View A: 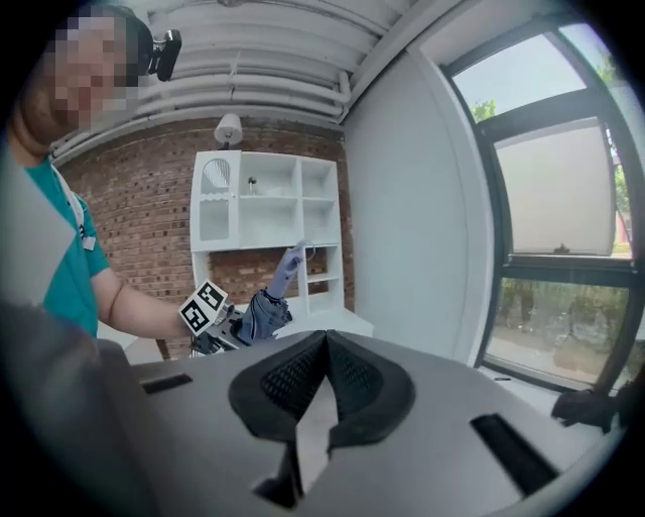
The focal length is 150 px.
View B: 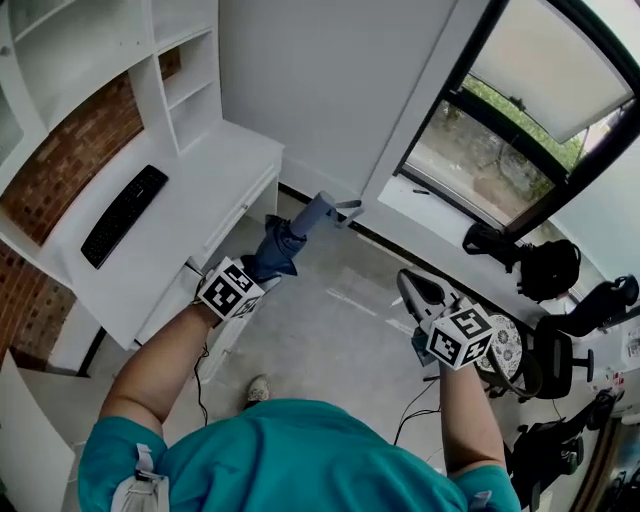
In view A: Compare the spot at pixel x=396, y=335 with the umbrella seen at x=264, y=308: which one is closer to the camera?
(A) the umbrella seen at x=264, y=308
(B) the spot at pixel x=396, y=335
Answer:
A
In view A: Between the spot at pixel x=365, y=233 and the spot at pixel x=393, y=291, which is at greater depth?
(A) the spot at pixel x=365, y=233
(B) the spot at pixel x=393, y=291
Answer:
A
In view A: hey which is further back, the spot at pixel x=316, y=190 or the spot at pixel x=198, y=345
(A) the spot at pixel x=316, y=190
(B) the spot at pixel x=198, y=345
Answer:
A
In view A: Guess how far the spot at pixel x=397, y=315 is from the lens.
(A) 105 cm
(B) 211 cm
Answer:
A
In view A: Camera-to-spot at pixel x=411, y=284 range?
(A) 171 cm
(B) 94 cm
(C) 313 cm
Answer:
B
